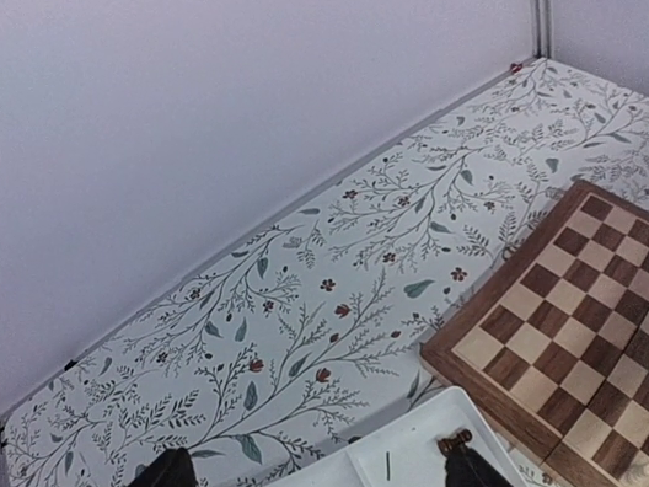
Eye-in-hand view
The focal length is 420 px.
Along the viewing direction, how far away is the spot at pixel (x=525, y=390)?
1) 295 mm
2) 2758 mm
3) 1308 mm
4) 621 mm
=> 1
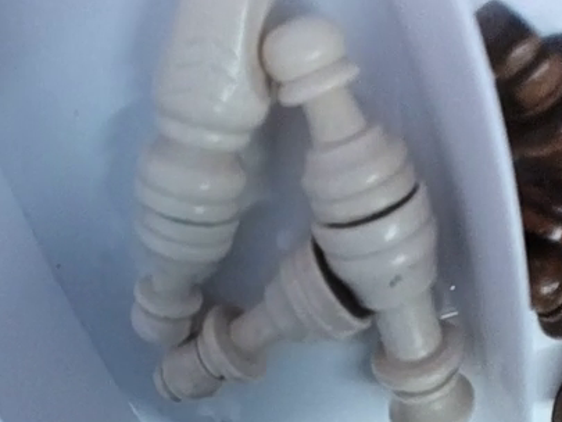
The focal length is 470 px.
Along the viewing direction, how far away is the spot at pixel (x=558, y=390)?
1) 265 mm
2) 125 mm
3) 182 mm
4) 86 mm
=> 4
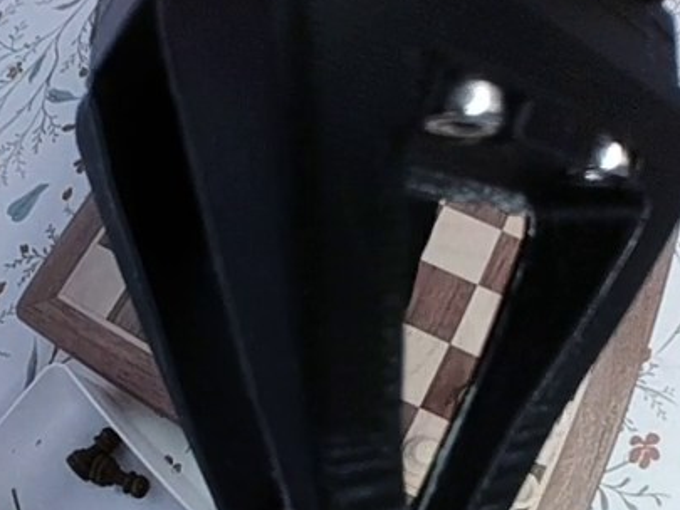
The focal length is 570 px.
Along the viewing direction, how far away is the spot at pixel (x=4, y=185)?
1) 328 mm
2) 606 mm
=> 1
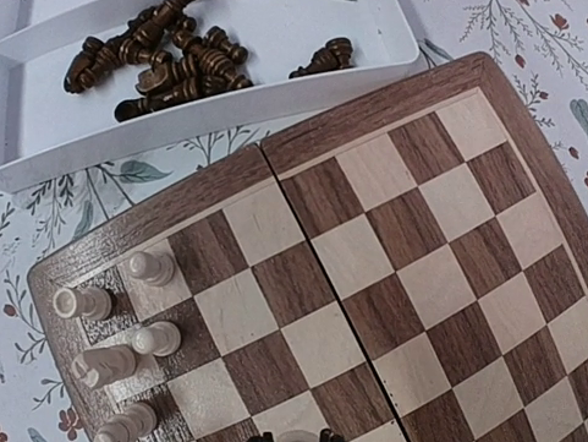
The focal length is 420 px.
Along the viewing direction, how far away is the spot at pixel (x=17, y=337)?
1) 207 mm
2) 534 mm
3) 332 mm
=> 1
